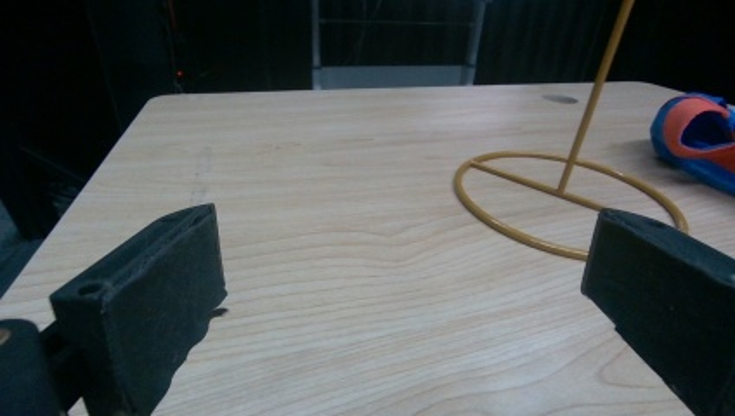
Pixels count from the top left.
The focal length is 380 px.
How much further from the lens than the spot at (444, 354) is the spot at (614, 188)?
Relative to the spot at (444, 354), the spot at (614, 188) is further back by 14.1 cm.
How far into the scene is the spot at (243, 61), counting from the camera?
From the viewpoint of this photo, the spot at (243, 61) is 161.1 cm away.
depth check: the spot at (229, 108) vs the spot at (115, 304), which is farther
Depth comparison of the spot at (229, 108) and the spot at (115, 304): the farther is the spot at (229, 108).
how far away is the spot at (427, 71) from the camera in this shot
The distance from the camera to the spot at (427, 71) comes out to 184.7 cm.
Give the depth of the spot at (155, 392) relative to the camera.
The spot at (155, 392) appears at a camera distance of 6.4 cm.
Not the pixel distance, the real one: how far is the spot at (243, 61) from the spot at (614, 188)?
The spot at (243, 61) and the spot at (614, 188) sit about 162.0 cm from each other.
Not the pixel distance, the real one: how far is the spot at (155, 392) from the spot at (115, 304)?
Measured in 3D, the distance from the spot at (155, 392) to the spot at (115, 304) is 1.9 cm.
